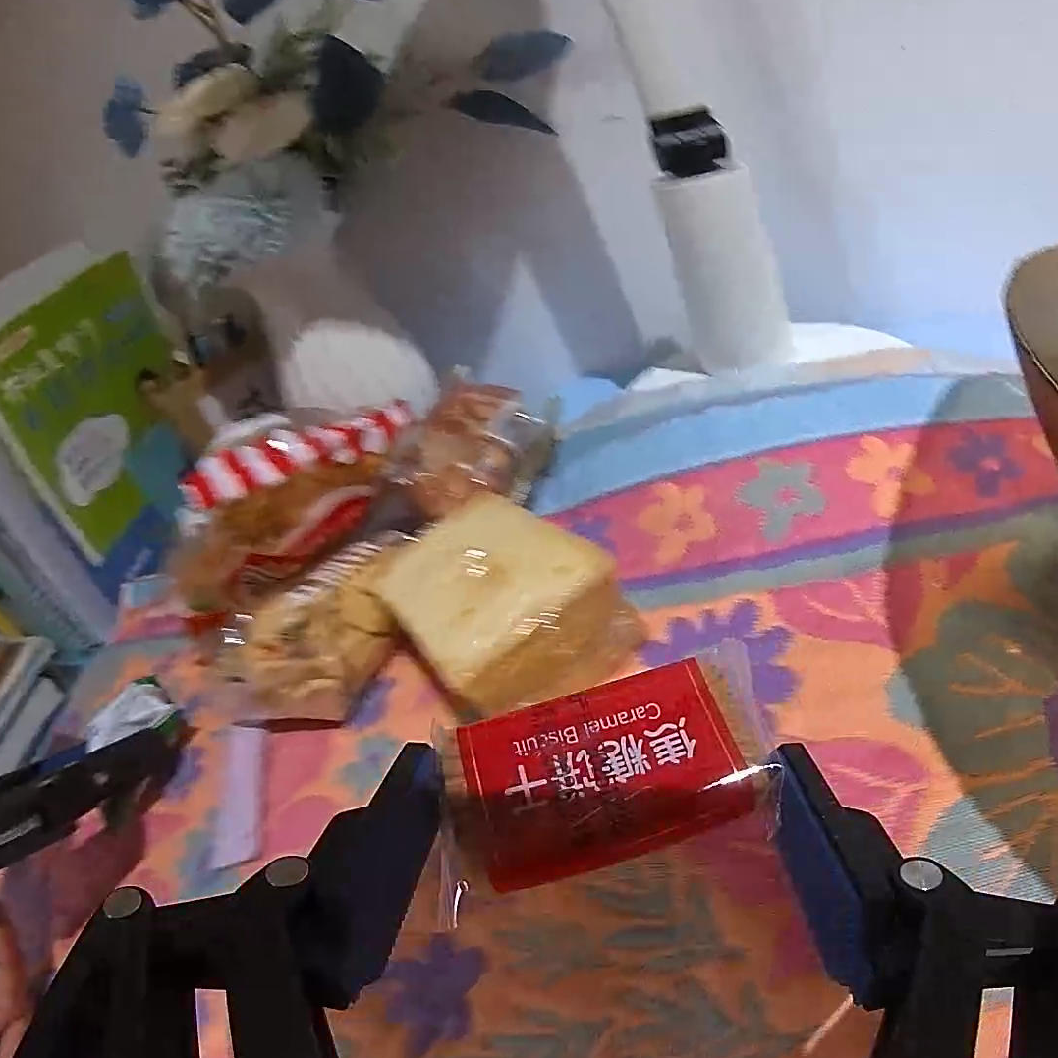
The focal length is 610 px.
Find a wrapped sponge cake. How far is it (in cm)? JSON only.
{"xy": [503, 609], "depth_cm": 15.0}
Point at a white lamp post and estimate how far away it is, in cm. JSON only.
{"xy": [721, 255], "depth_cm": 22.3}
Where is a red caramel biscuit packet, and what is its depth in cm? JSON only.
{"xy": [603, 776], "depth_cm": 10.0}
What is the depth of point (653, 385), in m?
0.279
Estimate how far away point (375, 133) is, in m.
0.230
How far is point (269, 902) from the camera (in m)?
0.062
